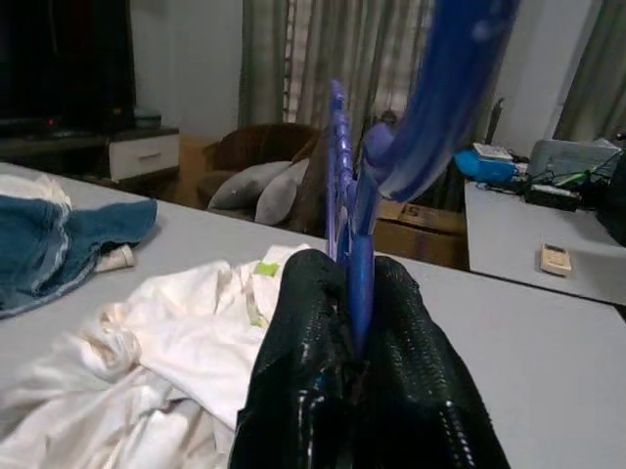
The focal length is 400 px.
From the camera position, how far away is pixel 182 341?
339 millimetres

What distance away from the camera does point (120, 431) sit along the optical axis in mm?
277

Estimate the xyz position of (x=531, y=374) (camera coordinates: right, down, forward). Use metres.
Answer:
(0.246, 0.160, 0.444)

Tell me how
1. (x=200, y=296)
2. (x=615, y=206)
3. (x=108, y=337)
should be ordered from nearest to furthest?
(x=108, y=337)
(x=200, y=296)
(x=615, y=206)

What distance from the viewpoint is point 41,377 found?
0.317 meters

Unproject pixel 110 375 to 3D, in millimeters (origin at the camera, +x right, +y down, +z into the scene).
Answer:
(-152, 109, 299)

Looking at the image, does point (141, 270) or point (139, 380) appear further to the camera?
point (141, 270)

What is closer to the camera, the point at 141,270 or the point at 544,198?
the point at 141,270

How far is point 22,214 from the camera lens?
56.4 cm

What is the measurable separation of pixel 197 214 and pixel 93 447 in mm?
608

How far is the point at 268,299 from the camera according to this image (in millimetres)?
500

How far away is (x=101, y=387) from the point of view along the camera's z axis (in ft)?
1.004

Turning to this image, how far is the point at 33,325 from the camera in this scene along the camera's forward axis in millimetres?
453

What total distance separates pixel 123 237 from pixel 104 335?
0.339m

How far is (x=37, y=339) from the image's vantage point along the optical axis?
43.2 centimetres

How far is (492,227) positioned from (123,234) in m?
0.774

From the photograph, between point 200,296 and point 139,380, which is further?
point 200,296

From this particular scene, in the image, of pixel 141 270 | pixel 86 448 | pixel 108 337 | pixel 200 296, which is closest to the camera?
pixel 86 448

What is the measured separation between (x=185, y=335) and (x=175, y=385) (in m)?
0.053

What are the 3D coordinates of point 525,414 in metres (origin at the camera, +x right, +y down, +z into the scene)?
(0.208, 0.179, 0.387)

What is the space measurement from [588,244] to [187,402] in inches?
35.07

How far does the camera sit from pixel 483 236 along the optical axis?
853mm

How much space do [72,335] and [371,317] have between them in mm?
341
